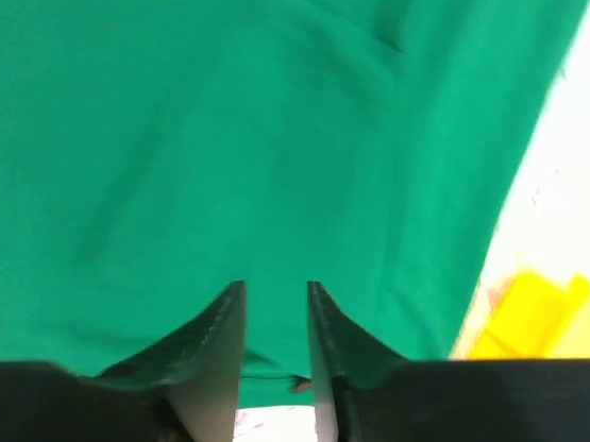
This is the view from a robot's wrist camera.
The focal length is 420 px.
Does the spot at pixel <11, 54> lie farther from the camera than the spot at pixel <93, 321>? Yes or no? No.
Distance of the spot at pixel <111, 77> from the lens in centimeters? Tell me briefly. About 19.0 centimetres.
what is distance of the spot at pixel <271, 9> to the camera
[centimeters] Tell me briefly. Depth: 19.4 centimetres.
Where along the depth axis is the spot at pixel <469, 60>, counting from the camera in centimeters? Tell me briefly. Maybe 22.4 centimetres.
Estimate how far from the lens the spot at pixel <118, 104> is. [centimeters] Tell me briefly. 19.5 centimetres or so.
